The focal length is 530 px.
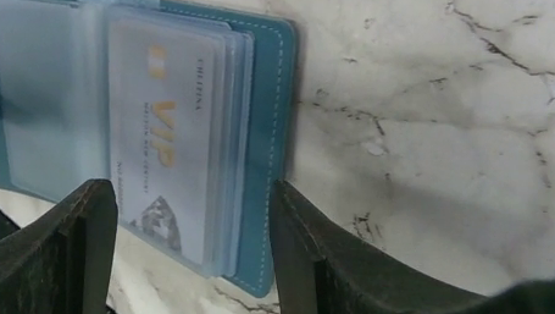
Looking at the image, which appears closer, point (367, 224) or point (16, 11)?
point (367, 224)

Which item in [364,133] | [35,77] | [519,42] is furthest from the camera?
[35,77]

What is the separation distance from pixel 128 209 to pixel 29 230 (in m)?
0.123

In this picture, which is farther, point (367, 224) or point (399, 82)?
point (367, 224)

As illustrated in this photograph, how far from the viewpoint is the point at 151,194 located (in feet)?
0.689

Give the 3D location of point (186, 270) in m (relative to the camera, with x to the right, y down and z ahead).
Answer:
(-0.041, 0.050, 0.234)

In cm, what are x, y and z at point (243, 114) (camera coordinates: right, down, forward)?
(-1.2, -1.5, 17.9)

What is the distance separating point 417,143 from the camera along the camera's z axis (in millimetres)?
157

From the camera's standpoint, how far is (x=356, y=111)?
16.4 centimetres

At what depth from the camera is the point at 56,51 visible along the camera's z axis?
0.214 metres

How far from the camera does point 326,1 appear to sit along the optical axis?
0.519 ft

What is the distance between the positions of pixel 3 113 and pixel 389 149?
182mm

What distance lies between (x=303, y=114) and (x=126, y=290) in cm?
14.9

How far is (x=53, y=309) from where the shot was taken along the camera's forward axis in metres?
0.089

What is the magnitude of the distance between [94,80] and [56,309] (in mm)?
137

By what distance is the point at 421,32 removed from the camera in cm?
14.7

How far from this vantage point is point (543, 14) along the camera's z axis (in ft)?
0.428

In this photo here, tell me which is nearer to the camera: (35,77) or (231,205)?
(231,205)

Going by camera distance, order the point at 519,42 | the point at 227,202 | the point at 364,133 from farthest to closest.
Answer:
the point at 227,202, the point at 364,133, the point at 519,42

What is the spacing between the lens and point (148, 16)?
18.6 cm

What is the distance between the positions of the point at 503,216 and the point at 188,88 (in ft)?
0.340

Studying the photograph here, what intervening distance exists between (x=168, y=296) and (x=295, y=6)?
14.9cm

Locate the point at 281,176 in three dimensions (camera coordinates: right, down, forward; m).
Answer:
(0.001, 0.006, 0.184)
